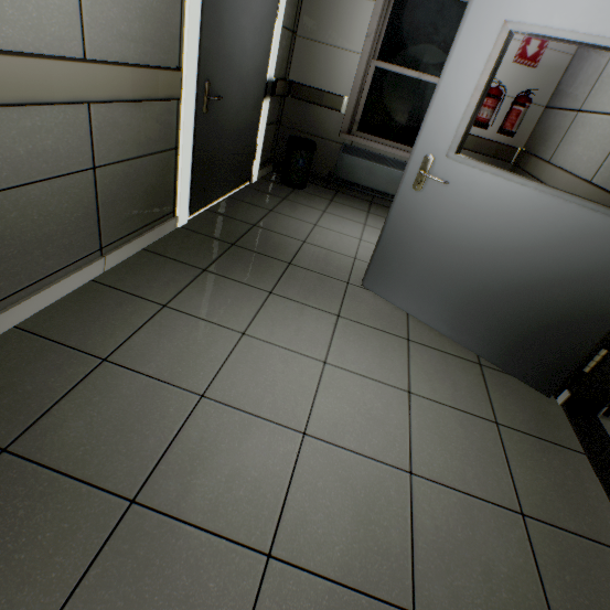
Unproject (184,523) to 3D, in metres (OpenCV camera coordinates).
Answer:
(-0.41, 0.74, 1.22)

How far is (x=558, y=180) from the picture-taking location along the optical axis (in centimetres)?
303

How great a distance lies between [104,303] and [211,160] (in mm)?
1728

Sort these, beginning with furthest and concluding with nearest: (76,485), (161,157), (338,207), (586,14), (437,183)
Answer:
1. (338,207)
2. (161,157)
3. (437,183)
4. (586,14)
5. (76,485)

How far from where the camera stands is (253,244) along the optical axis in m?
3.02

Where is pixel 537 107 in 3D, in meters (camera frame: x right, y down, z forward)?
(2.66, -2.26, 3.95)

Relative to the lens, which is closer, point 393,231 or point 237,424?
point 237,424

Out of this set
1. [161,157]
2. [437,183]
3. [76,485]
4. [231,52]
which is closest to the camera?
[76,485]

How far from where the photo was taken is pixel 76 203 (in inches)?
72.8

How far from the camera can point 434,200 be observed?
2.25 metres

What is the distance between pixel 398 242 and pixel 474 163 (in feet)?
2.22

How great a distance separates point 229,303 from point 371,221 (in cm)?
258

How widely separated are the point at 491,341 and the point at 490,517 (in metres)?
1.14

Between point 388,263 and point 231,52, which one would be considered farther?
point 231,52

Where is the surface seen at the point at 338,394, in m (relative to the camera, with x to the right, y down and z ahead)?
(0.17, 0.46, 1.86)

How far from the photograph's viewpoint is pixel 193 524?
4.01ft

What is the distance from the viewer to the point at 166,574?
1.10 meters

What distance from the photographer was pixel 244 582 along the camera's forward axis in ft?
3.70

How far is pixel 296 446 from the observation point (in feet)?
5.10

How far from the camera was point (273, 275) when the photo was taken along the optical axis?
2.68 m

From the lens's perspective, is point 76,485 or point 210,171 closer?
point 76,485

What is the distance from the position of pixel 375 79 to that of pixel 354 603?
493 cm

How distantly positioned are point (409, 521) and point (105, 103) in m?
2.35
